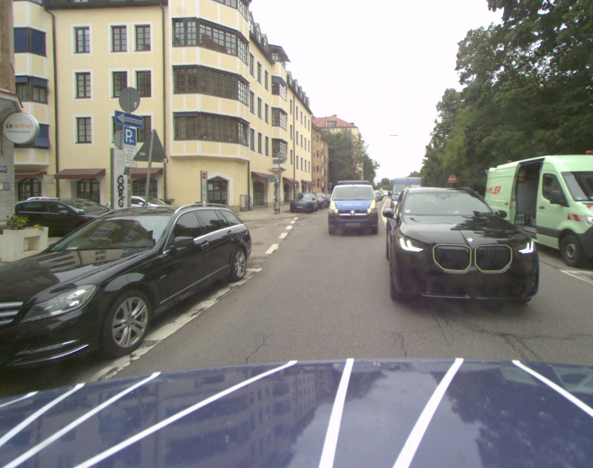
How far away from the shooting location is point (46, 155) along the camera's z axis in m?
25.8

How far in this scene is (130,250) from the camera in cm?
565

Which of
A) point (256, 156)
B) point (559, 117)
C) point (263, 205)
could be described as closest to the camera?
point (559, 117)

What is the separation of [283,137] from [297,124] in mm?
10563

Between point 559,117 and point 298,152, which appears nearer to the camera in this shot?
point 559,117

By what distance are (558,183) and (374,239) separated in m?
6.03

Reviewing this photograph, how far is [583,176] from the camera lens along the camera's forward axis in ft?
20.4

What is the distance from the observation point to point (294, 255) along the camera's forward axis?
9.23 metres

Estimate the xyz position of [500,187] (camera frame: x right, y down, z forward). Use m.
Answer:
(6.63, -1.48, 9.43)

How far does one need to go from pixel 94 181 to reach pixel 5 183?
21.2 m

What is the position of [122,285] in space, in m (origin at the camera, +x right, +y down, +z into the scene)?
(-1.72, 0.50, 3.74)

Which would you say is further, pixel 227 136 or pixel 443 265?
pixel 227 136

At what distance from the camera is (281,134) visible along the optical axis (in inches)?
1299

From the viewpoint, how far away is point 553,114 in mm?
18357

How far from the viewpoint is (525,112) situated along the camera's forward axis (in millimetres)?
22254

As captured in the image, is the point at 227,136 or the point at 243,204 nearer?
the point at 227,136

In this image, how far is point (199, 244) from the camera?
527cm

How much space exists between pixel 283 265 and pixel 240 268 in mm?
1855

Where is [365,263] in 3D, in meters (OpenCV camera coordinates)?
(1.72, 0.70, 7.76)

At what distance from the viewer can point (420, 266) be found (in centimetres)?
392

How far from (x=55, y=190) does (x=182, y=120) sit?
1070 cm

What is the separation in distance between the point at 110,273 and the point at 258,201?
29.0 meters

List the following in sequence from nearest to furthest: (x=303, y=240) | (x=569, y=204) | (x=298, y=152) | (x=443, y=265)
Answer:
(x=443, y=265)
(x=569, y=204)
(x=303, y=240)
(x=298, y=152)
